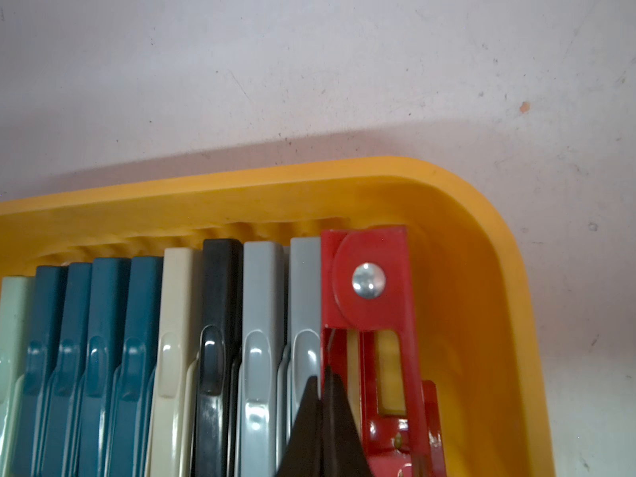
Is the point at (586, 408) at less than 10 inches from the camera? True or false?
True

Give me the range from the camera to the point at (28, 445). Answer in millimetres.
191 millimetres

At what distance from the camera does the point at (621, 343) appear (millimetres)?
143 millimetres

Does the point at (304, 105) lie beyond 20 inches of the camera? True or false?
False

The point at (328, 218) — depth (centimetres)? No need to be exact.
16 centimetres

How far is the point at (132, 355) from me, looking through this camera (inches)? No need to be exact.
7 inches

